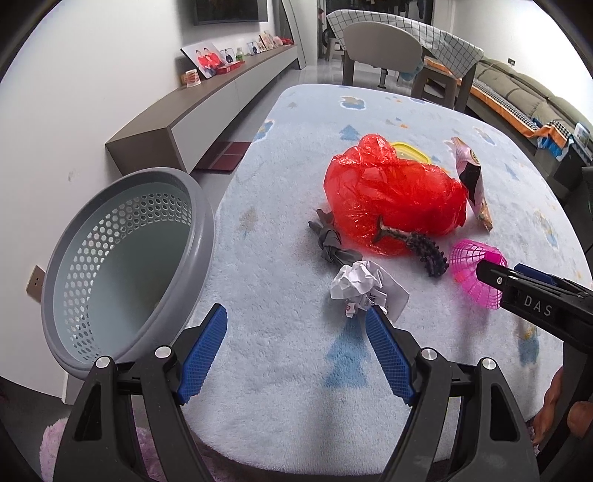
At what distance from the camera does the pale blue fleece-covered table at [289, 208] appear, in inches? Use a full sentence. From where the picture was taken, the pale blue fleece-covered table at [289, 208] is about 8.6 inches away.
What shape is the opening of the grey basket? Round
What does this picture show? A gripper's view of a living room, with a red plastic bag, crumpled paper and other small items on a fleece-covered table beside a grey basket.
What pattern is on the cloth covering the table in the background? A checked grid pattern
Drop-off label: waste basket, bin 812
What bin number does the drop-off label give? The label gives bin number 812.
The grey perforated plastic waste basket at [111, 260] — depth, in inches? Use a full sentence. The depth of the grey perforated plastic waste basket at [111, 260] is 11.0 inches.
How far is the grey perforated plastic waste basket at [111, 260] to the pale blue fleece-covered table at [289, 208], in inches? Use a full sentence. The distance of the grey perforated plastic waste basket at [111, 260] from the pale blue fleece-covered table at [289, 208] is about 12.1 inches.
